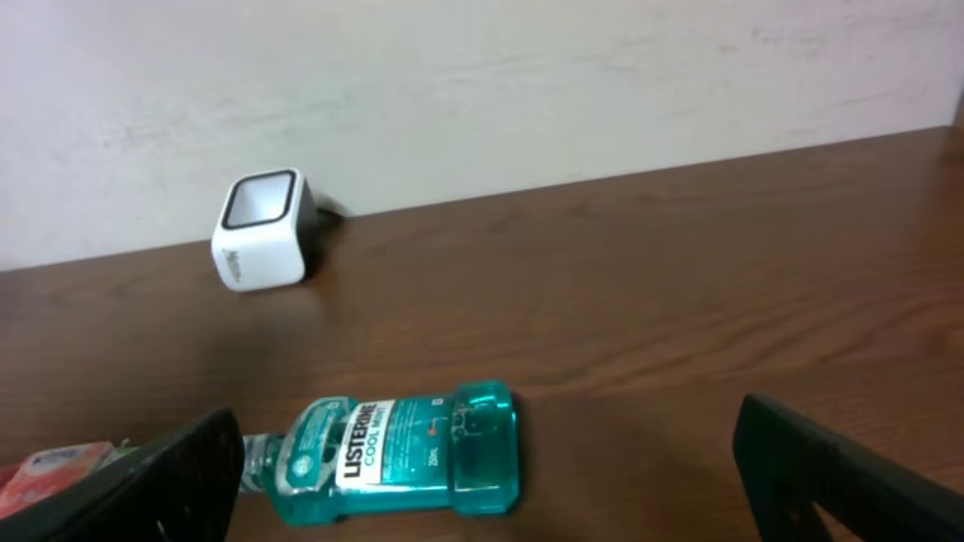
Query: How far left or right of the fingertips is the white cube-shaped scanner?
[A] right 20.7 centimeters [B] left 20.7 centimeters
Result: [B]
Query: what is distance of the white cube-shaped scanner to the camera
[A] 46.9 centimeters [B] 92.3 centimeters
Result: [A]
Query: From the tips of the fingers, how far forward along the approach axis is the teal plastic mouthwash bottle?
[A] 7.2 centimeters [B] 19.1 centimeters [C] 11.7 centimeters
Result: [C]
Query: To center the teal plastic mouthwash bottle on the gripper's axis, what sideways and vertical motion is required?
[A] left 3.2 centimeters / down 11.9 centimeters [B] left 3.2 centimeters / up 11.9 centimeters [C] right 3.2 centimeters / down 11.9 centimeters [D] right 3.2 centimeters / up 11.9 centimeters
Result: [A]
